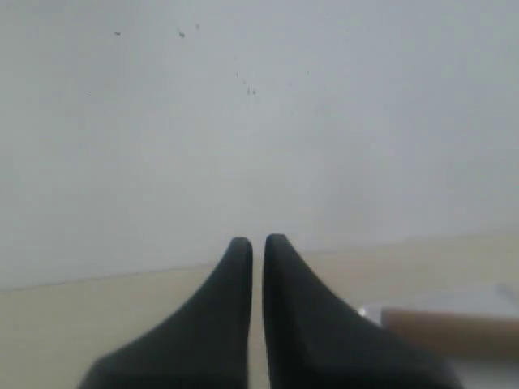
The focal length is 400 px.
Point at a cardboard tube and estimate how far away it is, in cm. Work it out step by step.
Pixel: (446, 334)
Edge pixels: (448, 355), (451, 313)
Size in the image = sqrt((451 - 448)^2 + (355 - 313)^2) = 42 px
Actual size ≈ 4.7 cm
Distance from the camera = focal length * actual size / size in the image = 400 * 4.7 / 42 = 44.8 cm
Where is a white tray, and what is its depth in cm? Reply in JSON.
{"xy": [498, 299], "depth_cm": 56.4}
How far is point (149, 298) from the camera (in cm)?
64.5
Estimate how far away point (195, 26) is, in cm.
61.1
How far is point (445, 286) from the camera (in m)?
0.606
